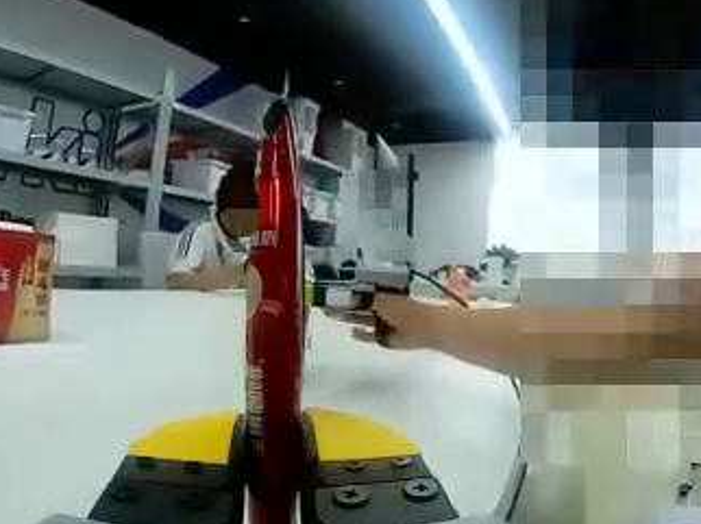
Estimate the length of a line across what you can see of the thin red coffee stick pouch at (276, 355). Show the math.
Actual size: about 1.2 cm
Opposite edges: (247, 355), (301, 355)
Size in the image = 301 - 247 = 54 px
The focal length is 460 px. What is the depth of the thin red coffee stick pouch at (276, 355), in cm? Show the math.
Distance from the camera = focal length * actual size / size in the image = 460 * 1.2 / 54 = 10.2 cm
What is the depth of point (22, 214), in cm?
262.1
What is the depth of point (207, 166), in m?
3.257
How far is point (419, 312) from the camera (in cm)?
58.7
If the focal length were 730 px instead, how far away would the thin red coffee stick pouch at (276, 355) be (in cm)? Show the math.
Distance from the camera = focal length * actual size / size in the image = 730 * 1.2 / 54 = 16.2 cm
